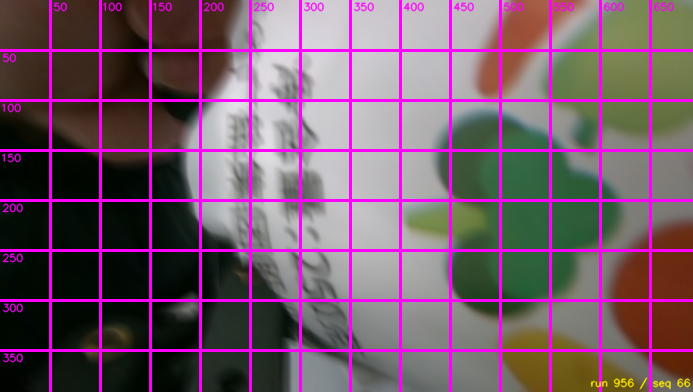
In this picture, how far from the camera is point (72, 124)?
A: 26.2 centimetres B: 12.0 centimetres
B
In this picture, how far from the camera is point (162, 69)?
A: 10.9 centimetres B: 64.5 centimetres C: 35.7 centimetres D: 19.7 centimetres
A
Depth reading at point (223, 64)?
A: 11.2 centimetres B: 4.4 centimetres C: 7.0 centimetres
A
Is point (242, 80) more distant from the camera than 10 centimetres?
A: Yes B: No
B
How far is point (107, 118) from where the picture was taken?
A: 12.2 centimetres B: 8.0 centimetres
A
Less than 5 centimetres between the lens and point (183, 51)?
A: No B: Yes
A
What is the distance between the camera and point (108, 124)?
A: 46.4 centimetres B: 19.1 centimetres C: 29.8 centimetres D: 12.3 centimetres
D
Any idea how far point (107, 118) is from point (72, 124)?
1.1 centimetres
